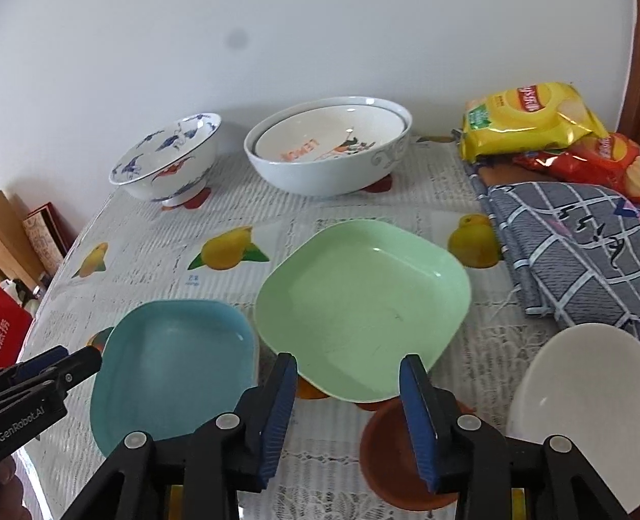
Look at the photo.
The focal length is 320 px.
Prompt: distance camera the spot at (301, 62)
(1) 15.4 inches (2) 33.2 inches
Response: (1) 15.4 inches

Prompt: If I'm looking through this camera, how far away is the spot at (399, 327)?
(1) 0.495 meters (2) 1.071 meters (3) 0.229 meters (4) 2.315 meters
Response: (3) 0.229 meters

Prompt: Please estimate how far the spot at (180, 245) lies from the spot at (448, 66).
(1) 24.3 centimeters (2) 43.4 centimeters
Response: (2) 43.4 centimeters

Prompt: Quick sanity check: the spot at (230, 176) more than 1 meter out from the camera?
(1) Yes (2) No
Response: (2) No

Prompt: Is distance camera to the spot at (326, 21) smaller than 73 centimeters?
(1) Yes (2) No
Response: (1) Yes

